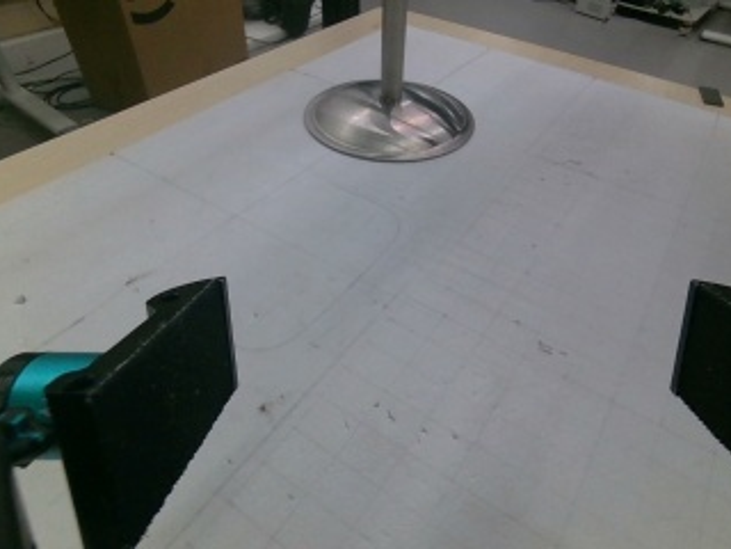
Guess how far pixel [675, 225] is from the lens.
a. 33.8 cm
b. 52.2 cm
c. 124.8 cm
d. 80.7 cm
a. 33.8 cm
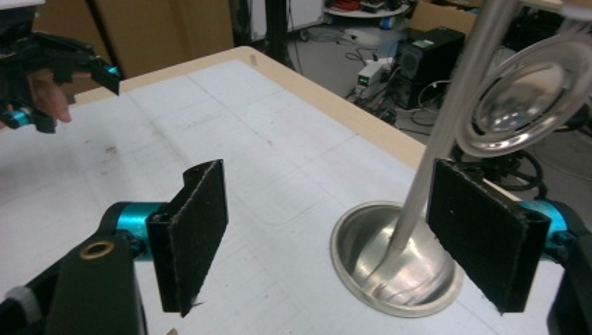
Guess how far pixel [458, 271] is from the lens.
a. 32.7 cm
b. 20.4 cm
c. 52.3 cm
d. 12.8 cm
a. 32.7 cm
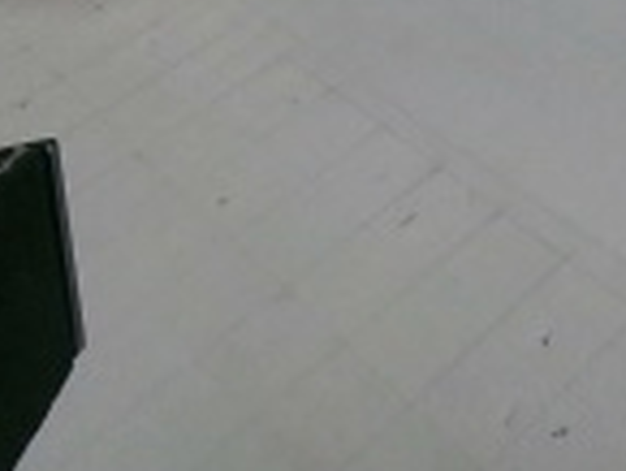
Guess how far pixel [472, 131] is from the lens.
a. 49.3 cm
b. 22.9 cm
b. 22.9 cm
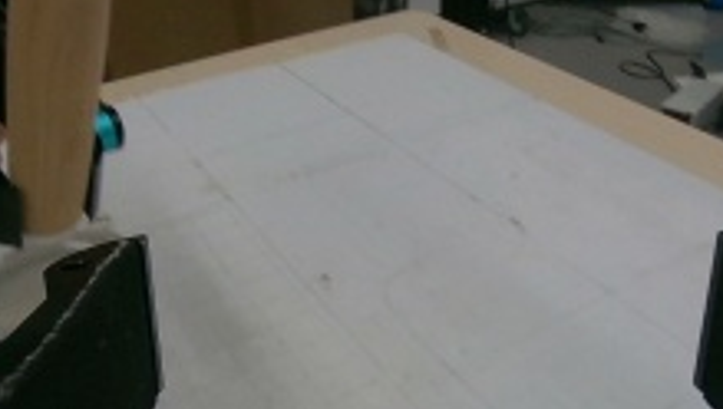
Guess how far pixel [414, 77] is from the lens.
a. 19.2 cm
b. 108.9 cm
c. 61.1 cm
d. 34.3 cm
c. 61.1 cm
